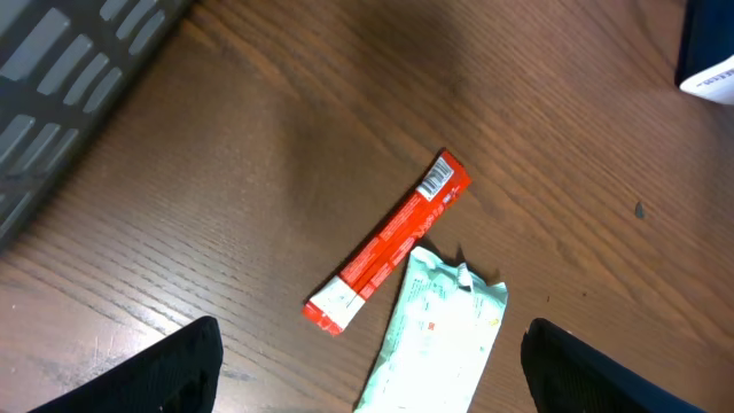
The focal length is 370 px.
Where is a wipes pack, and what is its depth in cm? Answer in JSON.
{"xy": [450, 309], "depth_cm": 25.6}
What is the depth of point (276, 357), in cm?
25.5
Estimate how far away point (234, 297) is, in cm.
24.7
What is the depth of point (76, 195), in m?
0.222
